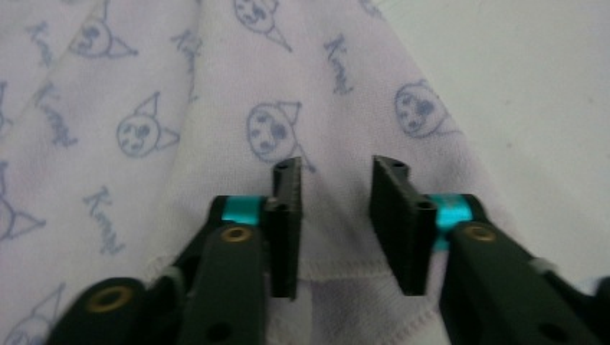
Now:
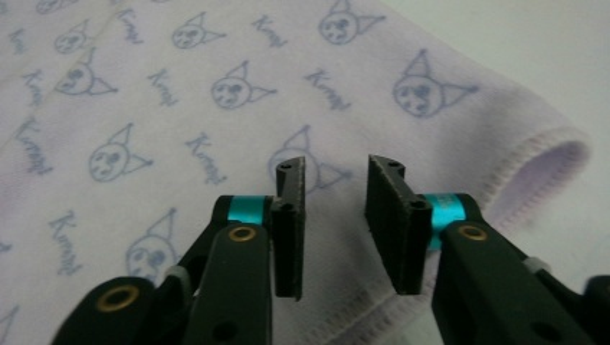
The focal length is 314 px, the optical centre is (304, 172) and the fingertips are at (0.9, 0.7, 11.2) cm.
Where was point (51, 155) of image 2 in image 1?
[74, 126]
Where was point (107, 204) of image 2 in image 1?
[142, 182]
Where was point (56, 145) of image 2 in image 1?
[79, 115]
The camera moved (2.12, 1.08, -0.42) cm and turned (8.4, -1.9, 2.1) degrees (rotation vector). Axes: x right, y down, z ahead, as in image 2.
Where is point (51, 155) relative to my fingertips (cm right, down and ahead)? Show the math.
In image 1: (74, 126)
Lens distortion: small
Corrected for the turn = (74, 126) rotated by (-8.4, 1.9, -2.1) degrees = (91, 181)
Parallax in x = 91 - 51 = 40 px
Pixels from centre = 91 - 304 = -213 px
Depth = (focal length · move right - pixels from centre · move ahead) / parallax = (314 · 2.12 - (-213) · (-0.42)) / 40 = (665.68 - 89.46) / 40 = 576.22 / 40 = 14.4 cm
Right of the camera ≈ -11.8 cm
Down from the camera ≈ -0.8 cm
Offset = (right, down, depth) - fingertips = (-11.8, -0.8, 14.4) - (0.9, 0.7, 11.2) = (-12.7, -1.5, 3.2) cm
Between the fingers? no
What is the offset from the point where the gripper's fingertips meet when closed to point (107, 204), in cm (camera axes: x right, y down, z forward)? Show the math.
In image 1: (142, 182)
Lens distortion: small
Corrected for the turn = (142, 182) rotated by (-8.4, 1.9, -2.1) degrees = (154, 234)
Parallax in x = 154 - 107 = 47 px
Pixels from centre = 154 - 304 = -150 px
Depth = (focal length · move right - pixels from centre · move ahead) / parallax = (314 · 2.12 - (-150) · (-0.42)) / 47 = (665.68 - 63) / 47 = 602.68 / 47 = 12.8 cm
Right of the camera = (x - centre x) · depth / focal length = (107 - 304) · 12.8 / 314 = -8.0 cm
Down from the camera = (y - centre y) · depth / focal length = (204 - 172) · 12.8 / 314 = 1.3 cm
Offset = (right, down, depth) - fingertips = (-8.0, 1.3, 12.8) - (0.9, 0.7, 11.2) = (-8.9, 0.6, 1.6) cm
Between the fingers? no
